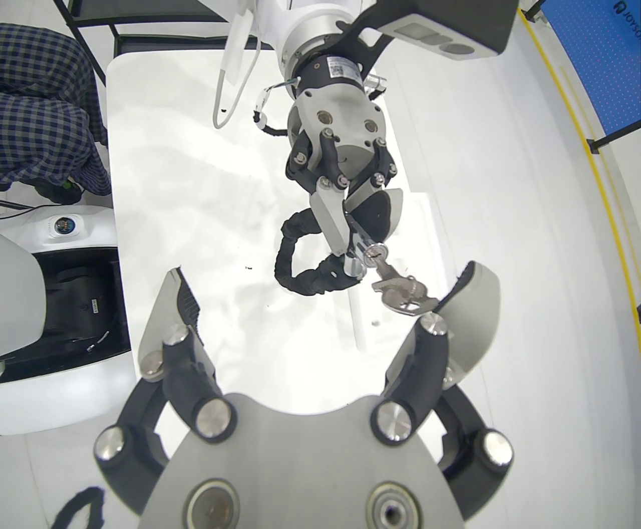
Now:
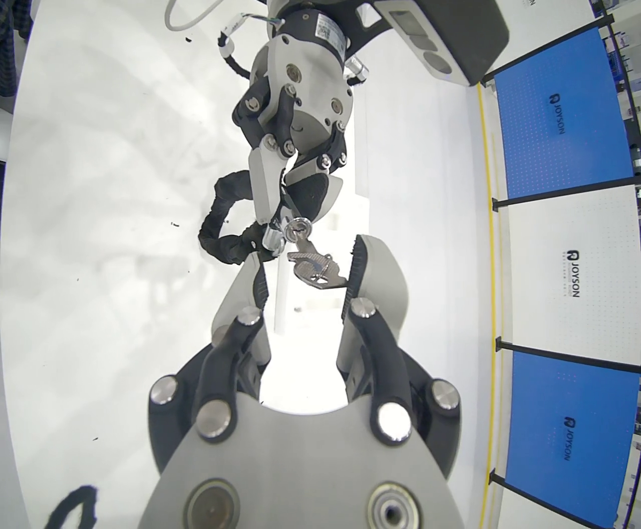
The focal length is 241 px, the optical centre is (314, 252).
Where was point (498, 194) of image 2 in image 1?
[593, 133]
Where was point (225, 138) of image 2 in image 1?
[278, 181]
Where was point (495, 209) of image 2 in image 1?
[594, 151]
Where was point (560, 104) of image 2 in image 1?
[628, 11]
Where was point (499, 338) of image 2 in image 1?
[639, 307]
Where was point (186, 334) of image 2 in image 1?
[279, 362]
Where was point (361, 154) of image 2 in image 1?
[412, 145]
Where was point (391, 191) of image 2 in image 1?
[457, 170]
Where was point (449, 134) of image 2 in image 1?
[509, 86]
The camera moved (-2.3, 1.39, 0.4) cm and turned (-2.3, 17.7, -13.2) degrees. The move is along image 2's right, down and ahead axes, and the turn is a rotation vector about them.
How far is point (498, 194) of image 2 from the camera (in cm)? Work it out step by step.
In image 1: (593, 133)
Lens distortion: too large to triangulate
Depth ~ 239.0 cm
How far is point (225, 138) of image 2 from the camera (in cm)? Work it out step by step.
In image 1: (278, 181)
Lens distortion: small
Without the rotation = (278, 181) rotated by (2.3, -17.7, 13.2) degrees = (216, 147)
Parallax in x = 216 - 225 = -9 px, too small to triangulate
Depth ~ 42.8 cm
